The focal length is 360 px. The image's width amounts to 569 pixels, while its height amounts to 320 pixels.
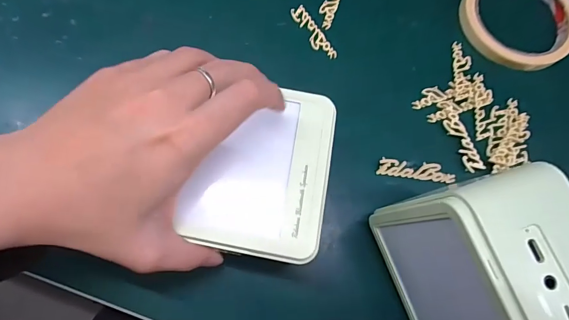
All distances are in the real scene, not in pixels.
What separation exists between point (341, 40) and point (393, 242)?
16.6cm

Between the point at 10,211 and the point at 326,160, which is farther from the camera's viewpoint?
the point at 326,160

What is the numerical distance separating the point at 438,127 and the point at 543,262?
14.8 centimetres

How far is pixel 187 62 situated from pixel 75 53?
0.146 meters

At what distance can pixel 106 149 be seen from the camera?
6.15 inches

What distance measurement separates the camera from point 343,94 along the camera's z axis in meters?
0.292

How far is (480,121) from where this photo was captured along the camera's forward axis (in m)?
0.295

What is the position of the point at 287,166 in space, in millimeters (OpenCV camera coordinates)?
(1, 4, 216)

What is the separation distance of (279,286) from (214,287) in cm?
4.7

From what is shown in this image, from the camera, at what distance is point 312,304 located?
0.837 ft

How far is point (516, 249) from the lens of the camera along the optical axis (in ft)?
0.532

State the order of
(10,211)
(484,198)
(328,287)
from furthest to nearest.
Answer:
(328,287) > (484,198) > (10,211)

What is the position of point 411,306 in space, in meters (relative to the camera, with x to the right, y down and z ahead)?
(0.080, 0.092, 0.241)

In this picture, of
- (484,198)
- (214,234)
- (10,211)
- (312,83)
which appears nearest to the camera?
(10,211)

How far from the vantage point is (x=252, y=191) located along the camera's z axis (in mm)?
211

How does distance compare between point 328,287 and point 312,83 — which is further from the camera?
point 312,83

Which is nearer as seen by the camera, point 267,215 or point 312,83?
point 267,215

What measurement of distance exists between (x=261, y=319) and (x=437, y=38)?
0.875 ft

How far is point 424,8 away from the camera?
1.068 ft

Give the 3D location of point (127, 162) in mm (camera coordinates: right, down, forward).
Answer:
(-72, 1, 159)

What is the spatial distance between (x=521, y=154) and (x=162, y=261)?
0.894ft

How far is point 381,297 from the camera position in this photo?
251mm

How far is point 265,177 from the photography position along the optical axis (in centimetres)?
21.4
